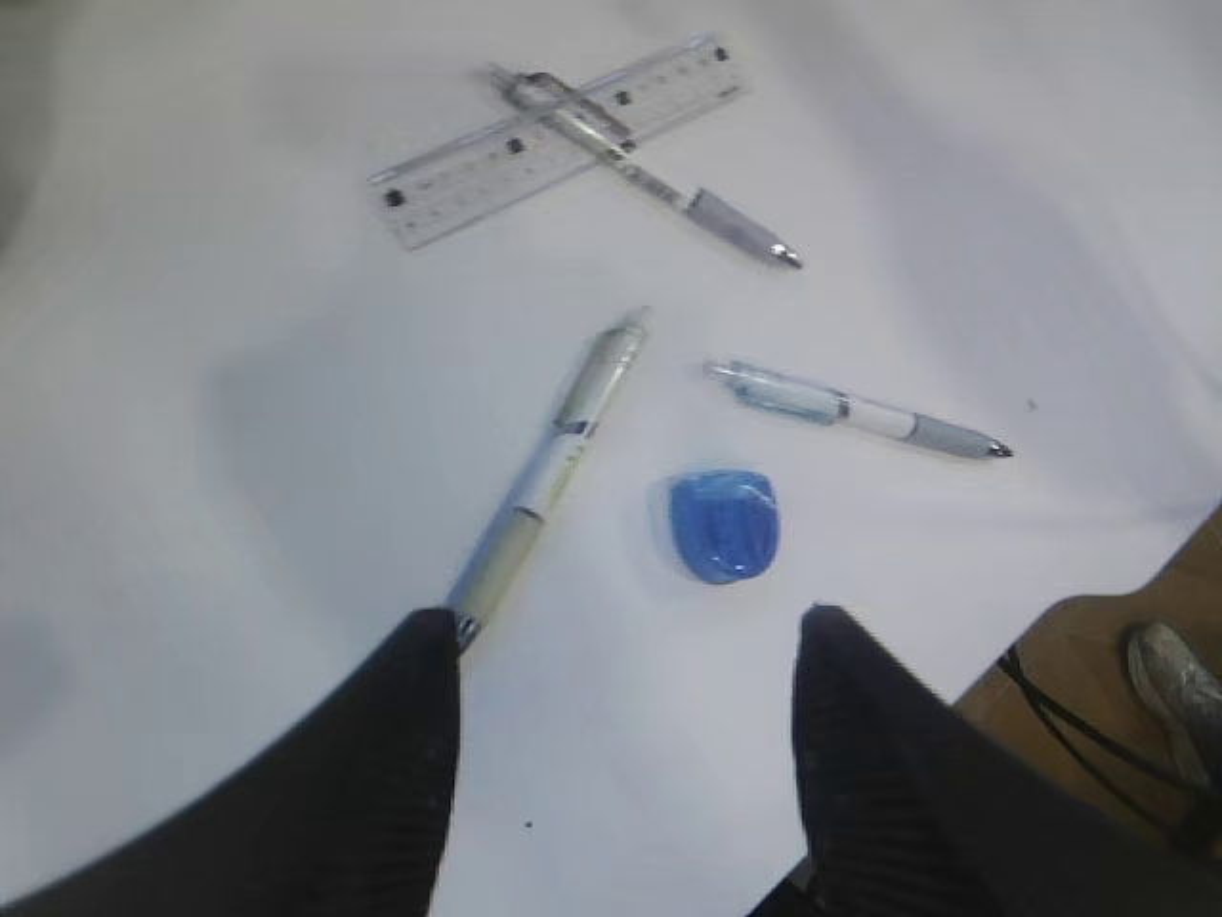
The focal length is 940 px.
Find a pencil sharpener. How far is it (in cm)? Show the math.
Position in the image: (722, 511)
Edge pixels: (724, 470), (724, 583)
Span in the image = 583 - 470 = 113 px
Physical span ~ 4.0 cm
Depth = focal length * physical span / span in the image = 940 * 4.0 / 113 = 33.3 cm
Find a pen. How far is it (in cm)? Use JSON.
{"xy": [766, 390], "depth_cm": 36.5}
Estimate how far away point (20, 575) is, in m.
0.26
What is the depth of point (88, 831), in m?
0.25
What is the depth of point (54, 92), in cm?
29.8
